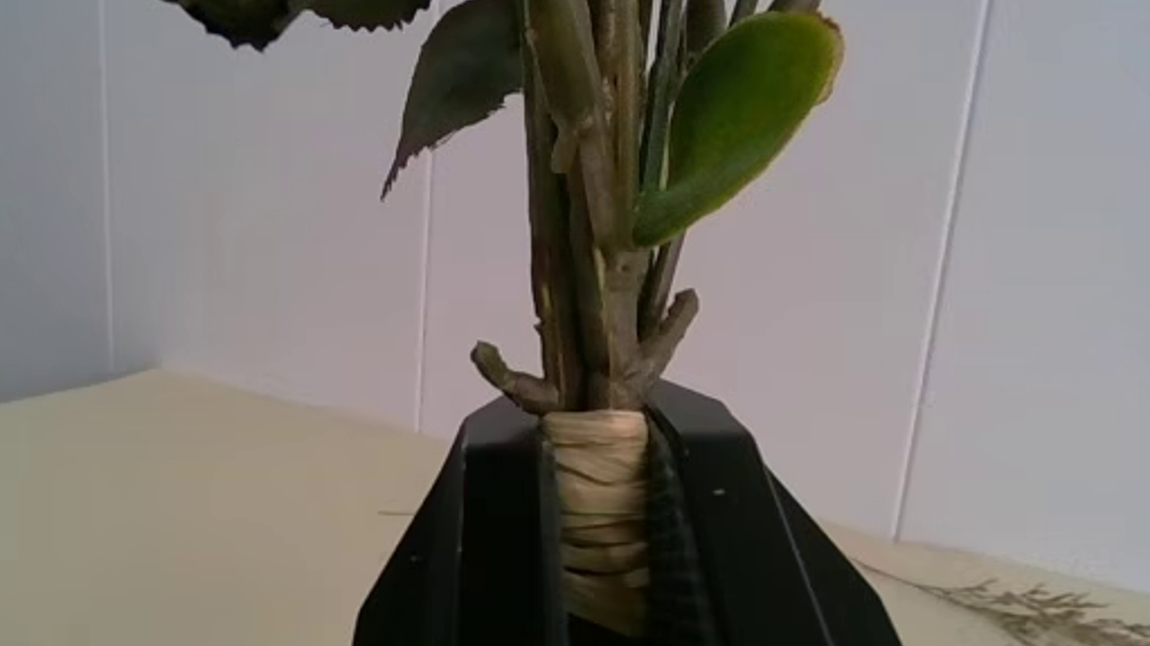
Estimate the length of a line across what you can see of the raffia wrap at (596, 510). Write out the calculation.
Actual size ≈ 1.9 cm
Endpoints: (595, 410), (598, 622)
Apparent size = √((598 − 595)² + (622 − 410)²) = 212 px
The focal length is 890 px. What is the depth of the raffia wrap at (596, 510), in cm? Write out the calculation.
Distance from the camera = focal length × actual size ÷ apparent size = 890 × 1.9 ÷ 212 = 8.0 cm
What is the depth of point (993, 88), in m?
0.558
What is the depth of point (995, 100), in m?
0.559
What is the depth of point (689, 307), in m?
0.089
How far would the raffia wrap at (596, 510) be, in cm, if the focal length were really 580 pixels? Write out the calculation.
Distance from the camera = focal length × actual size ÷ apparent size = 580 × 1.9 ÷ 212 = 5.2 cm
